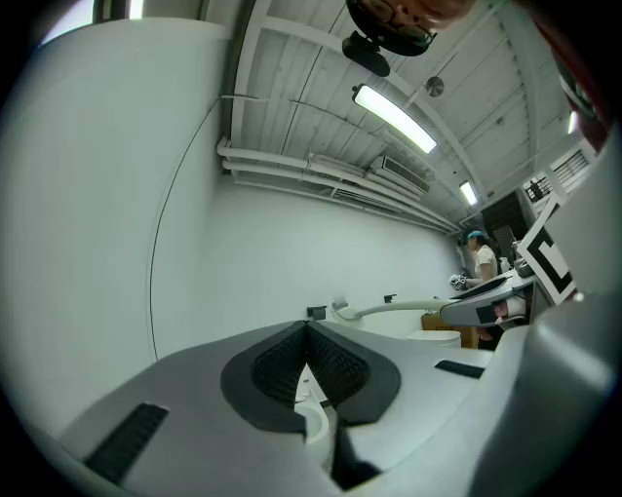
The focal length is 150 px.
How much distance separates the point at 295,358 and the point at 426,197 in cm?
382.8

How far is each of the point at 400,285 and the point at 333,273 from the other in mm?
1238

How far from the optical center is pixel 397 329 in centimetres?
174.8

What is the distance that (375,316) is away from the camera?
5.567ft

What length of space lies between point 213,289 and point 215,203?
3.134 ft

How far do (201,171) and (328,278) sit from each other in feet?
5.338

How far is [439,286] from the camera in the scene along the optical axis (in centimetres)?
261.4

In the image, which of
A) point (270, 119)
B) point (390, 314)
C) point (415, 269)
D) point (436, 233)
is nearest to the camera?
point (270, 119)

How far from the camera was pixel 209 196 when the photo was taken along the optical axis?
1.296m

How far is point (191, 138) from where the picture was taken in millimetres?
658

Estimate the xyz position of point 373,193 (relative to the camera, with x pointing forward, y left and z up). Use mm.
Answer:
(2114, -976, 858)

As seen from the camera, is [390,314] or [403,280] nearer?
[390,314]

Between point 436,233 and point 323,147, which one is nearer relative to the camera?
point 323,147

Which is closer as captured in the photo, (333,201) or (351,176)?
(351,176)

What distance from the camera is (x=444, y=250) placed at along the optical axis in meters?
3.424

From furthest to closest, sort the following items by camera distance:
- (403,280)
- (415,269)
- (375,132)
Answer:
(415,269), (403,280), (375,132)

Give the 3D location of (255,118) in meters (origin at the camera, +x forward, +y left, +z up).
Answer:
(1.242, 0.597, 1.424)

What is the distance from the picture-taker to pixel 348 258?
1.870 m

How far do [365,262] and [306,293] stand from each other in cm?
96.8

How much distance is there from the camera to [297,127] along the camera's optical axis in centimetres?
141.4

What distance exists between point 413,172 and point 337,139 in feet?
4.565

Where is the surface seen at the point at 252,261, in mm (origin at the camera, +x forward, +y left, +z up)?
(1390, 581, -130)

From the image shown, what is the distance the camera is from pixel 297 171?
1.702 metres
